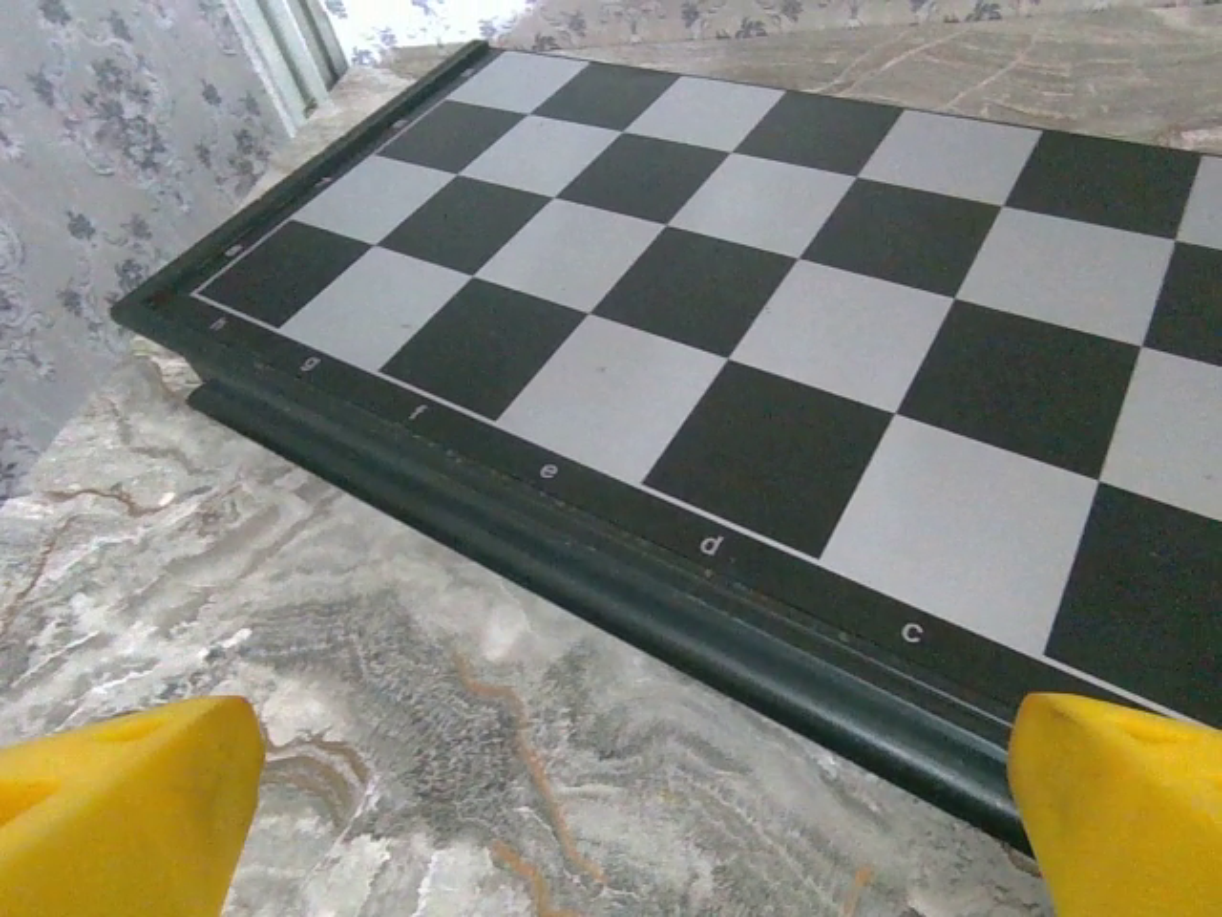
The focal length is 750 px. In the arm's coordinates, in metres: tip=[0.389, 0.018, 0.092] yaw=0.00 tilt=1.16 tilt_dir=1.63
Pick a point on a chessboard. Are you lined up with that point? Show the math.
Chessboard: pixel (829, 392)
Spot straight below the gripper: (676, 875)
Gap right in the picture ~ 0.041 m
Gap up in the picture ~ 0.085 m
Picture right, in the arm's axes = (cos(yaw), sin(yaw)) = (cos(0.00), sin(0.00)) = (1.000, 0.000)
Picture up, in the arm's axes = (-sin(yaw), cos(yaw)) = (0.000, 1.000)
Move = gap right * picture right + gap up * picture up = 0.041 * (1.000, 0.000) + 0.085 * (0.000, 1.000) = (0.041, 0.085) m
Goal = tip + move = (0.389, 0.018) + (0.041, 0.085) = (0.430, 0.103) m
Length of the move = sqrt(0.041**2 + 0.085**2) = 0.094 m
Lined up (within 0.02 m)? 0.094 >= 0.02, so no
